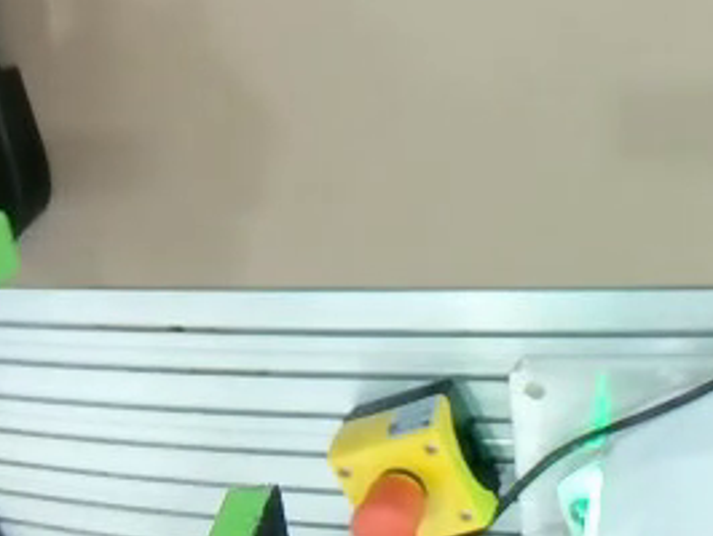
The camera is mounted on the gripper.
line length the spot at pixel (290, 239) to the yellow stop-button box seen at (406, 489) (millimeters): 187
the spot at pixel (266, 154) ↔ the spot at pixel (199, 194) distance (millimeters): 39
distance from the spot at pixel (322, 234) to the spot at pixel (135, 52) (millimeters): 112
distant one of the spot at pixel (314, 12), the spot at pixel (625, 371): spot at pixel (625, 371)
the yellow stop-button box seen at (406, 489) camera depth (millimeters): 536
